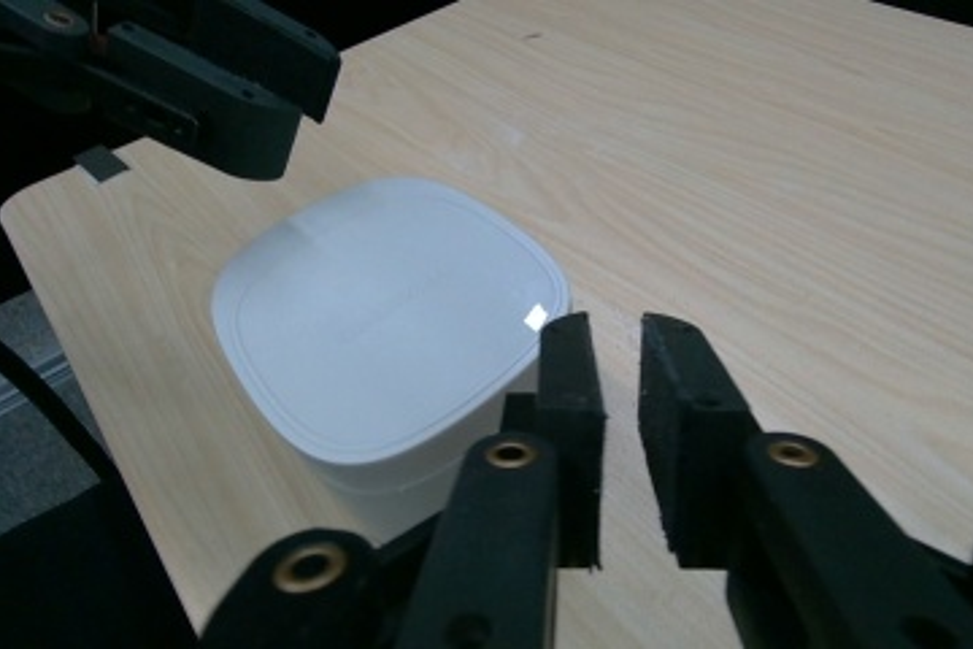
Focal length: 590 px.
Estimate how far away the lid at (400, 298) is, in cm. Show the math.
True span ≈ 7.2 cm
Edges: (258, 402), (507, 221)
Span in the image = √((507 - 258)² + (402 - 221)²) = 308 px
Depth = focal length · true span / span in the image = 590 · 7.2 / 308 = 13.8 cm
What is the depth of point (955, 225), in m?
0.305
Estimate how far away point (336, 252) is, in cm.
15.2
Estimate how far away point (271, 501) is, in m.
0.232
